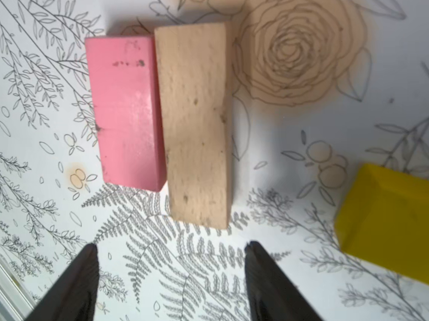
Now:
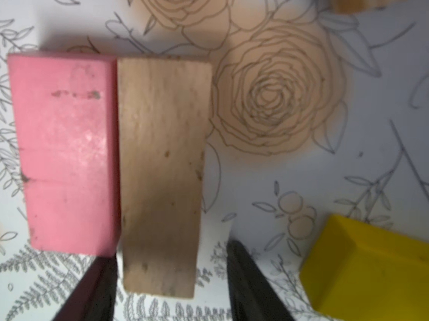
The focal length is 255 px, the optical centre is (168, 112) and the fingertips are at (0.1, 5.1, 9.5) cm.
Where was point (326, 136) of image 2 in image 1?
[350, 84]
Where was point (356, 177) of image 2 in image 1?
[388, 124]
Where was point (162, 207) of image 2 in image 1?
[195, 147]
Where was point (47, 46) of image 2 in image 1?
[110, 29]
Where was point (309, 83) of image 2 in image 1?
[327, 34]
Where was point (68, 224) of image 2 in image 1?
[127, 163]
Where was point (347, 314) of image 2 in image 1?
[377, 257]
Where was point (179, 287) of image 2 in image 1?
[214, 217]
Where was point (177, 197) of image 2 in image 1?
[207, 138]
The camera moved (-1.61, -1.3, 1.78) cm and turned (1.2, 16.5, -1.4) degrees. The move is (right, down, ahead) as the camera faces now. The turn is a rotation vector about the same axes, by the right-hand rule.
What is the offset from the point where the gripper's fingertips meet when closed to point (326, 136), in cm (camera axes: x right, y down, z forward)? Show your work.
Same point in image 1: (350, 84)
Lens distortion: small
Corrected for the turn = (350, 84) rotated by (-1.2, -16.5, 1.4) degrees = (256, 96)
Parallax in x = 256 - 326 = -70 px
Pixels from centre = 256 - 168 = 88 px
Depth = (focal length * move right - pixels from centre * move ahead) / parallax = (255 * (-1.61) - 88 * 1.78) / (-70) = (-410.55 - 156.64) / (-70) = -567.19 / (-70) = 8.1 cm
Right of the camera = (x - centre x) * depth / focal length = (326 - 168) * 8.1 / 255 = 5.0 cm
Down from the camera = (y - centre y) * depth / focal length = (136 - 112) * 8.1 / 255 = 0.8 cm
From the fingertips = (right, down, depth) - fingertips = (5.0, 0.8, 8.1) - (0.1, 5.1, 9.5) = (4.9, -4.3, -1.4) cm
If I closed now, would that point be between the fingertips? no
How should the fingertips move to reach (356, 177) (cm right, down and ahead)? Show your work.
Same point in image 1: (388, 124)
Lens distortion: small
Corrected for the turn = (388, 124) rotated by (-1.2, -16.5, 1.4) degrees = (283, 131)
Parallax in x = 283 - 356 = -73 px
Pixels from centre = 283 - 168 = 115 px
Depth = (focal length * move right - pixels from centre * move ahead) / parallax = (255 * (-1.61) - 115 * 1.78) / (-73) = (-410.55 - 204.7) / (-73) = -615.25 / (-73) = 8.4 cm
Right of the camera ~ 6.2 cm
Down from the camera ~ 2.0 cm
From the fingertips = (right, down, depth) - fingertips = (6.2, 2.0, 8.4) - (0.1, 5.1, 9.5) = (6.1, -3.1, -1.1) cm
If I closed now, would that point be between the fingertips? no
